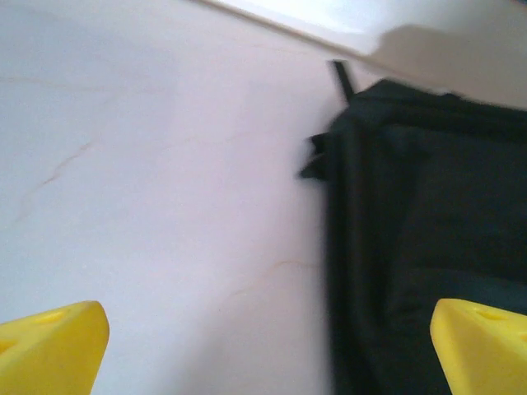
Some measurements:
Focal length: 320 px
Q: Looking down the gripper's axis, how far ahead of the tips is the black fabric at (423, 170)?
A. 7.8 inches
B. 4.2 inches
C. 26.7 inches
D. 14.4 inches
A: A
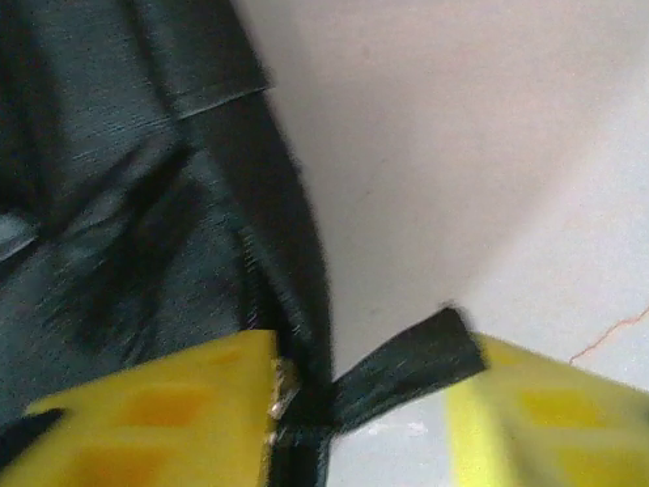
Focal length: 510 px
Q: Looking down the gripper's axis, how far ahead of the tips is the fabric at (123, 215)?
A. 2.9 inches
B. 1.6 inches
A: A
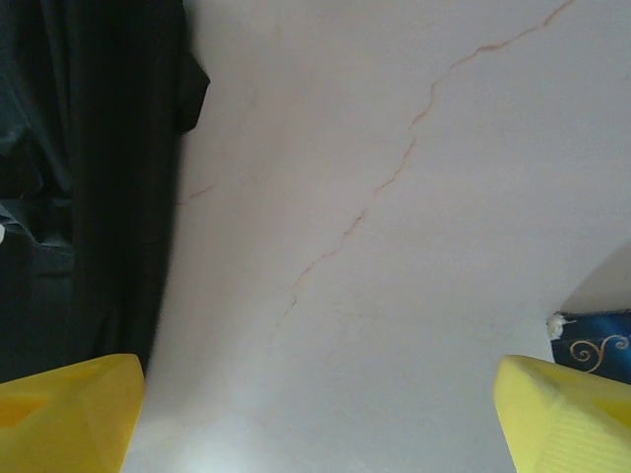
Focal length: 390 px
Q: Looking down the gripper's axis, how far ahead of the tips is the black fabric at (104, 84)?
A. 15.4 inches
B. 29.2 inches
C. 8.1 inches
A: C
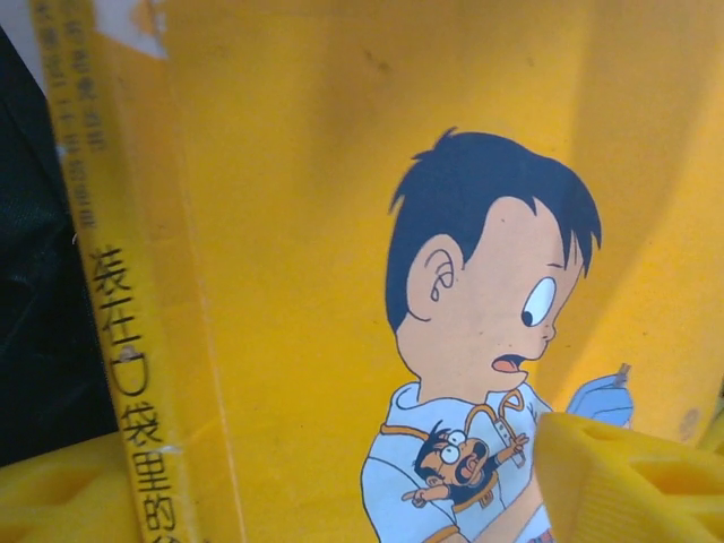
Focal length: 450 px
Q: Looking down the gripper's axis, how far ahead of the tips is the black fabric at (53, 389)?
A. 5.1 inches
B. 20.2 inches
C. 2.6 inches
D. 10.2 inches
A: C
